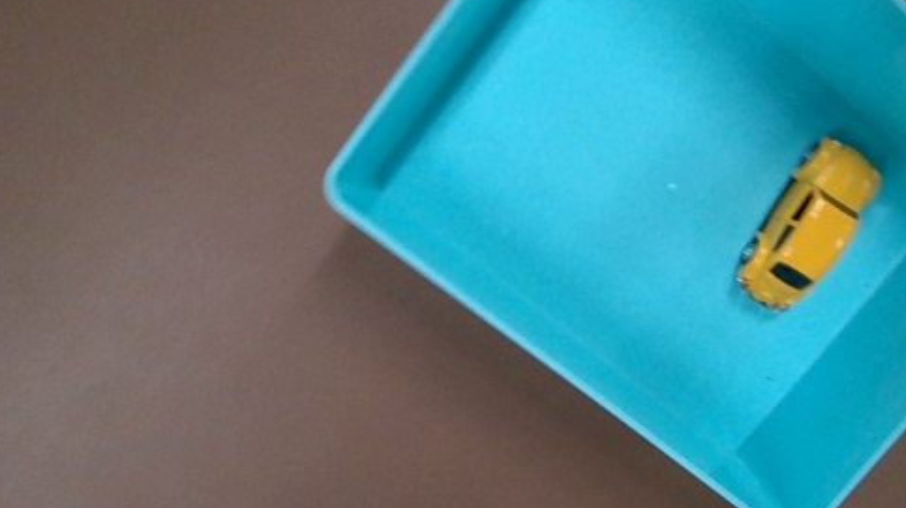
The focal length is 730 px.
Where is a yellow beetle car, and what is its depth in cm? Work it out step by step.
Position in the image: (807, 229)
Opposite edges: (760, 303), (856, 153)
Span in the image = sqrt((856 - 760)^2 + (303 - 153)^2) = 178 px
Physical span ≈ 10.6 cm
Depth = focal length * physical span / span in the image = 730 * 10.6 / 178 = 43.5 cm
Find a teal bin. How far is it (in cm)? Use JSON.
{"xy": [574, 158], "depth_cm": 44.3}
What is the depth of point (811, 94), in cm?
44.9
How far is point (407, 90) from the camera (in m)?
0.346
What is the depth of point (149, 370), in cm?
44.8
